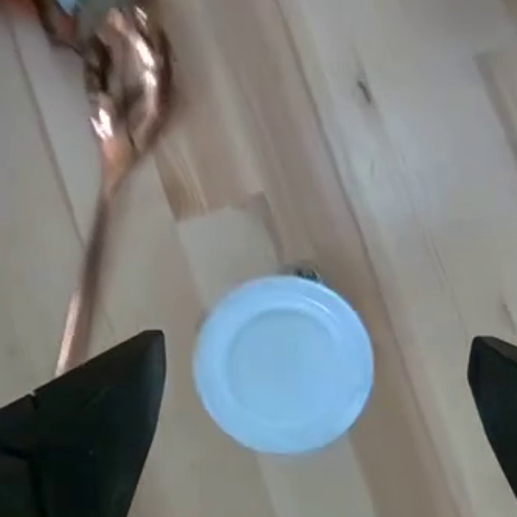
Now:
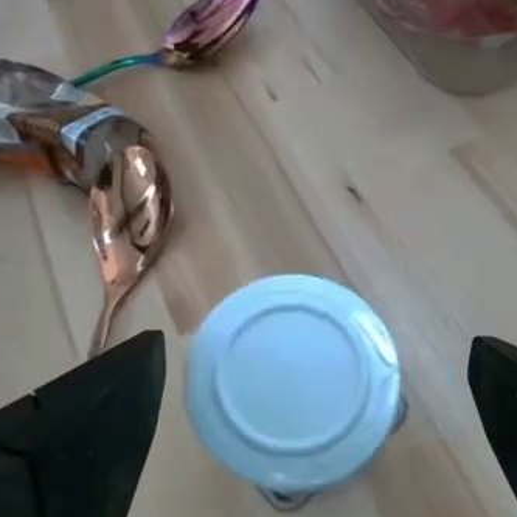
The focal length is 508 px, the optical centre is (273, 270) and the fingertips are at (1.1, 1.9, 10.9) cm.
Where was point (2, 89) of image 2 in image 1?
out of view
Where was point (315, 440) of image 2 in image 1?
[302, 422]
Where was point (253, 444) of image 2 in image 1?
[250, 422]
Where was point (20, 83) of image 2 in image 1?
out of view
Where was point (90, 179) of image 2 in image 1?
[85, 39]
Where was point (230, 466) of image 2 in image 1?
[231, 434]
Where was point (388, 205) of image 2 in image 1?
[397, 110]
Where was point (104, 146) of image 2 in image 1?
[104, 21]
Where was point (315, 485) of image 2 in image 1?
[300, 452]
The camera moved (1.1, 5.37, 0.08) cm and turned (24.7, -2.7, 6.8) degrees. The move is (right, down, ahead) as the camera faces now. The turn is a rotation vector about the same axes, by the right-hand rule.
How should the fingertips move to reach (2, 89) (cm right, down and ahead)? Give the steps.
In image 1: out of view, so can't triangulate
Depth by eye ≈ 28.2 cm
Right of the camera ≈ -15.2 cm
Down from the camera ≈ -10.1 cm
From the fingertips = (right, down, depth) - fingertips = (-15.2, -10.1, 28.2) - (1.1, 1.9, 10.9) = (-16.3, -12.0, 17.3) cm
Between the fingers? no
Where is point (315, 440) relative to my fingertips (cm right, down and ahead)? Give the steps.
In image 1: (302, 422)
Lens distortion: small
With the camera's turn undone = (302, 422) rotated by (-24.7, 2.7, -6.8) degrees = (376, 710)
Parallax in y = 710 - 440 = 270 px
Pixels from centre = 710 - 270 = 440 px
Depth = (focal length · move down - pixels from centre · move ahead) / parallax = (508 · 5.37 - 440 · 0.08) / 270 = (2727.96 - 35.2) / 270 = 2692.76 / 270 = 10.0 cm
Right of the camera = (x - centre x) · depth / focal length = (315 - 273) · 10.0 / 508 = 0.8 cm
Down from the camera = (y - centre y) · depth / focal length = (440 - 270) · 10.0 / 508 = 3.3 cm
From the fingertips = (right, down, depth) - fingertips = (0.8, 3.3, 10.0) - (1.1, 1.9, 10.9) = (-0.3, 1.4, -0.9) cm
Between the fingers? maybe
